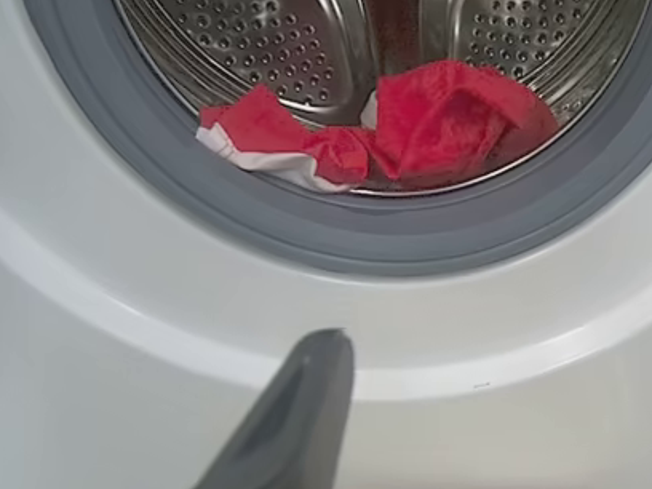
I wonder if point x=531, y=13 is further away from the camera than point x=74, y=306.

yep

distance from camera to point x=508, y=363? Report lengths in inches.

Point x=508, y=363 appears at a camera distance of 19 inches.

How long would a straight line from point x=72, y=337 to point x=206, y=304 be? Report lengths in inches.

Between point x=72, y=337 and point x=206, y=304, the distance is 3 inches.

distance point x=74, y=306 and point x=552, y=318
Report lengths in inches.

Between point x=74, y=306 and point x=552, y=318, the distance is 10 inches.

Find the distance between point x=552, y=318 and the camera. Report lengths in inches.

From where the picture was taken, point x=552, y=318 is about 18 inches away.

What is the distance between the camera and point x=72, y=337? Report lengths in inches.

The distance from the camera to point x=72, y=337 is 18 inches.

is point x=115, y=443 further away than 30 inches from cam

nope

